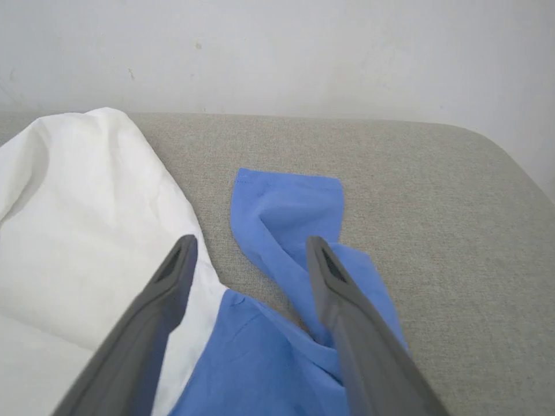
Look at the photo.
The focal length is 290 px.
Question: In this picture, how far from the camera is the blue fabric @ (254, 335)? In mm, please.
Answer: 179 millimeters.

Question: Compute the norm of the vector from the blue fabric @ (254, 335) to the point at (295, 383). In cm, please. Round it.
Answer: 4 centimeters.

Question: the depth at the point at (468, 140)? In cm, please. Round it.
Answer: 41 centimeters.

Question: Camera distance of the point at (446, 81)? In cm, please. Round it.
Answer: 51 centimeters.

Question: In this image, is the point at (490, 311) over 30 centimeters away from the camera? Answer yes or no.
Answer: No.

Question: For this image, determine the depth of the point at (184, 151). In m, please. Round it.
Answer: 0.31 meters.

